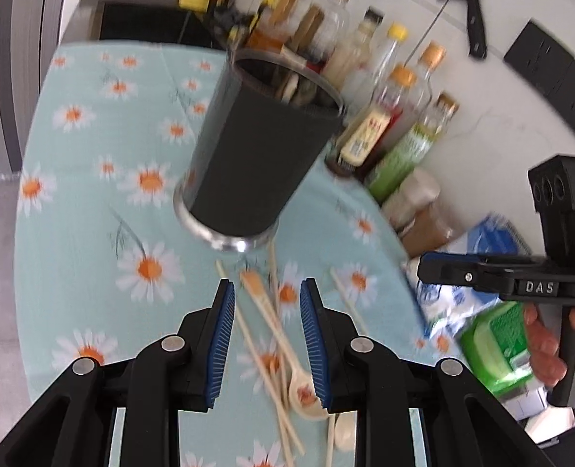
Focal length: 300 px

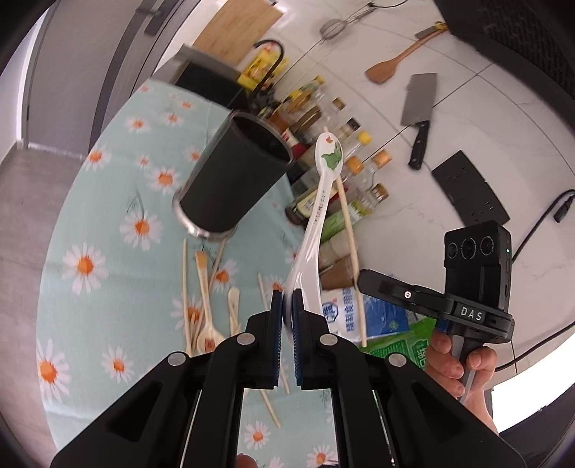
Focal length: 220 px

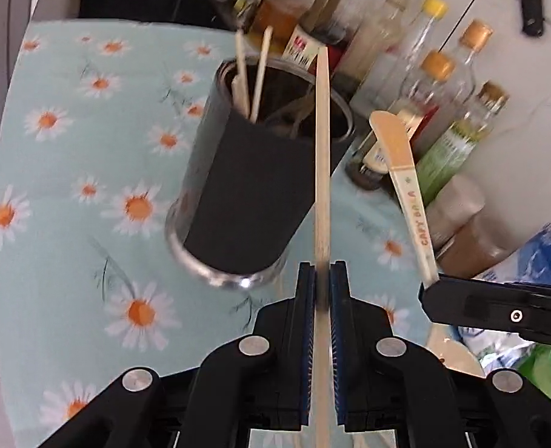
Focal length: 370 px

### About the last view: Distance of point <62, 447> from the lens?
5.4 centimeters

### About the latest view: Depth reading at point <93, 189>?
33.4 centimeters

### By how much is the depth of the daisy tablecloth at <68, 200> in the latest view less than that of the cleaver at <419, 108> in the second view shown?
7.4 centimeters

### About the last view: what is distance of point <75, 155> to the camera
34.8 centimeters

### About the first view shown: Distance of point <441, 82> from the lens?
38.8 centimeters

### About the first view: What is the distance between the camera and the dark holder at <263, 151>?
21.4 centimeters

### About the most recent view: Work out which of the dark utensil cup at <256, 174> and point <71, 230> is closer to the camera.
the dark utensil cup at <256, 174>

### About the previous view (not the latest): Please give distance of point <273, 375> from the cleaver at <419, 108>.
57.6 centimeters

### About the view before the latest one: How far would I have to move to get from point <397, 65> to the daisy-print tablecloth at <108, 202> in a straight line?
77.6 centimeters

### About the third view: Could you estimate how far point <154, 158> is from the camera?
38.8 centimeters

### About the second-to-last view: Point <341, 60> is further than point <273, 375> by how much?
56.5 centimeters

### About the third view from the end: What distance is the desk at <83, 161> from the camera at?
27.0 centimeters

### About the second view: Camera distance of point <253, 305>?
32.0 centimeters

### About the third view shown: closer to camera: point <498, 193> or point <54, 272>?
point <54, 272>

